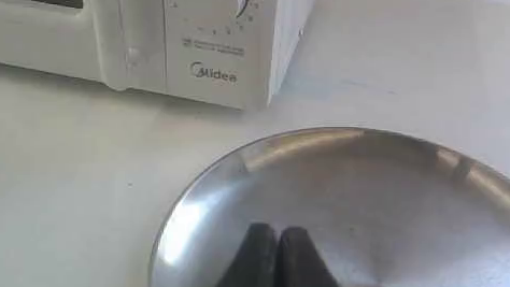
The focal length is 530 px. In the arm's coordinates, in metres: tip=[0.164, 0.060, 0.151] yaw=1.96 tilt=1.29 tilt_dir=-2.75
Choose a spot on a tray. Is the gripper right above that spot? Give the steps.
Tray: pixel (421, 244)
Going straight down, the gripper lands: below the picture
Gap right in the picture: about 0.096 m
Gap up in the picture: about 0.147 m
Picture right, in the arm's axes = (cos(yaw), sin(yaw)) = (cos(1.96), sin(1.96)) = (-0.379, 0.925)
Picture up, in the arm's axes = (-sin(yaw), cos(yaw)) = (-0.925, -0.379)
Move = gap right * picture right + gap up * picture up = 0.096 * (-0.379, 0.925) + 0.147 * (-0.925, -0.379) = (-0.172, 0.033) m
New position = tip + move = (0.164, 0.060) + (-0.172, 0.033) = (-0.008, 0.093) m
Distance to move = sqrt((-0.172)^2 + 0.033^2) = 0.175 m
Lined up (within 0.02 m)? 0.175 >= 0.02, so no
